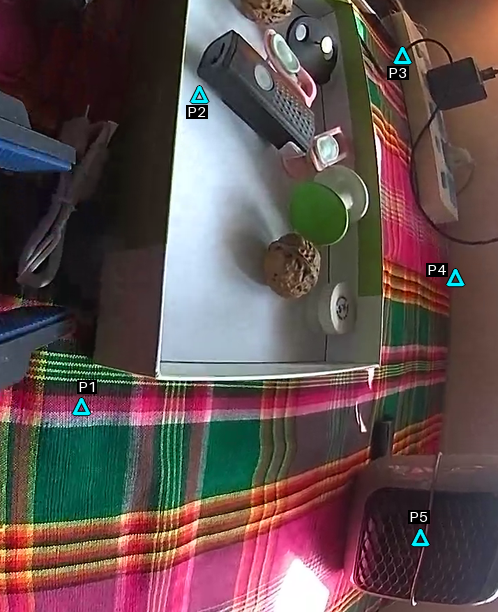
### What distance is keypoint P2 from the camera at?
0.174 meters

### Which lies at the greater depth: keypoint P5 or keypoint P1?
keypoint P5

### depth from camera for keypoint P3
0.407 meters

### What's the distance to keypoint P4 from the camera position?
0.494 meters

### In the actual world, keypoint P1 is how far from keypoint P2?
0.140 meters

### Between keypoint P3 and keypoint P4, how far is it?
0.270 meters

